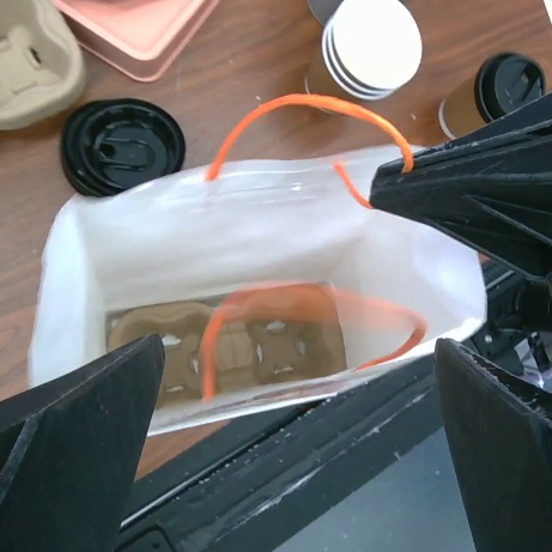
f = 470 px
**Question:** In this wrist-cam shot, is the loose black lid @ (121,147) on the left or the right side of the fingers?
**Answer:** Left, no doubt.

